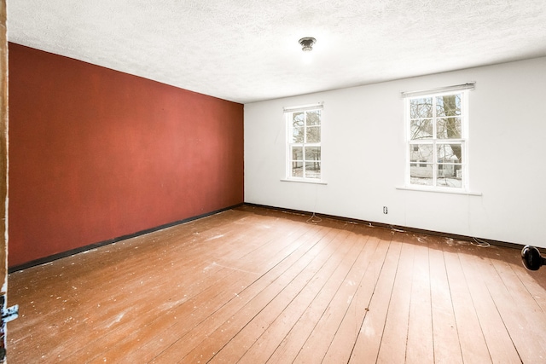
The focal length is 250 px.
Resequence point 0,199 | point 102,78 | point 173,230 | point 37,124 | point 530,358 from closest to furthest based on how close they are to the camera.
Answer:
point 0,199, point 530,358, point 37,124, point 102,78, point 173,230

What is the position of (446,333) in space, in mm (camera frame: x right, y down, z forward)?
(1275, 1115, 1854)

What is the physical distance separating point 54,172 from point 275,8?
10.4 ft

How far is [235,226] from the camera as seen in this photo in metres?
4.59

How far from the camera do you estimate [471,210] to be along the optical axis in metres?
3.77

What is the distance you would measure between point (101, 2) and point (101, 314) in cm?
258

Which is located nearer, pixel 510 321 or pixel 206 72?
pixel 510 321

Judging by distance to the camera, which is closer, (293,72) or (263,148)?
(293,72)

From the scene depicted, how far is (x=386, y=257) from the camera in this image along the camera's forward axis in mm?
3186

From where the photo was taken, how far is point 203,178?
5.25 m

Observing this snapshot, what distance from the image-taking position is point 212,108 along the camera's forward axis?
5352 mm

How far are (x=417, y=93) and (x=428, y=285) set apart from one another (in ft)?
9.89

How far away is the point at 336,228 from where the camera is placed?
14.7ft

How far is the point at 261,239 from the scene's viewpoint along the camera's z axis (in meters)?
3.91

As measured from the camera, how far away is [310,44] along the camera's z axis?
110 inches

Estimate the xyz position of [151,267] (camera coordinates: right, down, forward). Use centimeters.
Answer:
(-141, 99, 293)

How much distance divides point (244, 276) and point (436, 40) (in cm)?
336

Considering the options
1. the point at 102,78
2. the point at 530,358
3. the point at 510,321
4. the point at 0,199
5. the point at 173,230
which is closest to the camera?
the point at 0,199

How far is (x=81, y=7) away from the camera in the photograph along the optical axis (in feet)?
7.07

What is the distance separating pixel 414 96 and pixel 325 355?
405cm

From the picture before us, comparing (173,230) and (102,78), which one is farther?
(173,230)

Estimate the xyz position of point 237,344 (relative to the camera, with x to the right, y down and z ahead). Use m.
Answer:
(-0.24, 1.12, 1.74)

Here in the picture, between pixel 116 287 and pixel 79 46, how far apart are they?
2719mm
